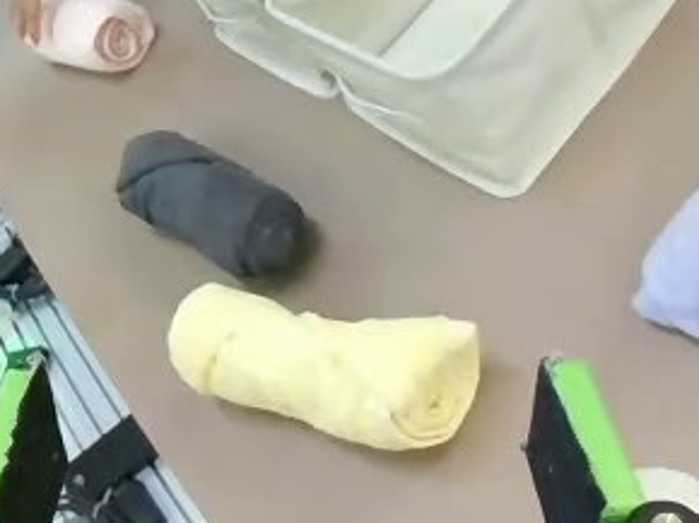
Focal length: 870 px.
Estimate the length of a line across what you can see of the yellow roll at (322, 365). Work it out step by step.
Actual size ≈ 7.1 cm
Edges: (313, 427), (329, 320)
Size in pixels = √((329 - 313)² + (427 - 320)²) = 108 px
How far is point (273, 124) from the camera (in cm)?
81.5
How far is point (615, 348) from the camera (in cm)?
51.8
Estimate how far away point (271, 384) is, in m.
0.561
